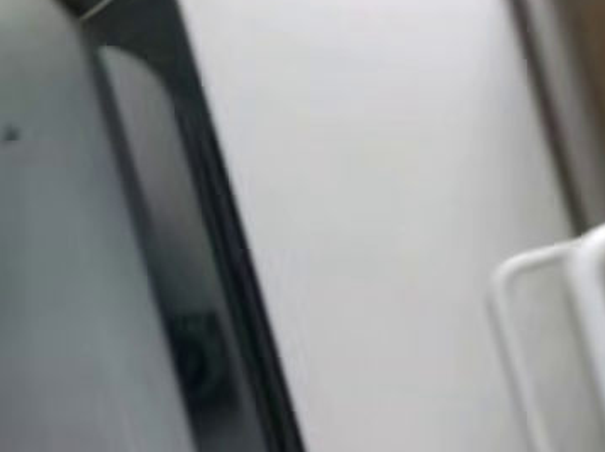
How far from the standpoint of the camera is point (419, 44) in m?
0.341

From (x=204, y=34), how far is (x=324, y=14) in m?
0.041

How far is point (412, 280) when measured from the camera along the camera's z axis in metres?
0.340

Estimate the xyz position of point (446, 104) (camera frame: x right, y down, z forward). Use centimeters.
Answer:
(4.7, -4.0, 33.9)

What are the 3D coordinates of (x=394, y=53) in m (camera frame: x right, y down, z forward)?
(0.030, -0.057, 0.342)

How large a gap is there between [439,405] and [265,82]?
0.122 meters

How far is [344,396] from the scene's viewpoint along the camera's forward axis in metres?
0.342

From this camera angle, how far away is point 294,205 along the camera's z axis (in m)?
0.345

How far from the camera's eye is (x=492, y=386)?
1.103ft

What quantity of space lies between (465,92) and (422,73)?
15mm

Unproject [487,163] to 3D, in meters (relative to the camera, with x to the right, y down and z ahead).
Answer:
(0.060, -0.020, 0.336)

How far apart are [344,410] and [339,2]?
5.36 inches

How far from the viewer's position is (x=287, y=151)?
0.346m

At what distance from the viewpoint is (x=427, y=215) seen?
339 mm

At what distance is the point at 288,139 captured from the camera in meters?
0.346

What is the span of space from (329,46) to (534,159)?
0.077m

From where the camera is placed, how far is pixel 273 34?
348 mm
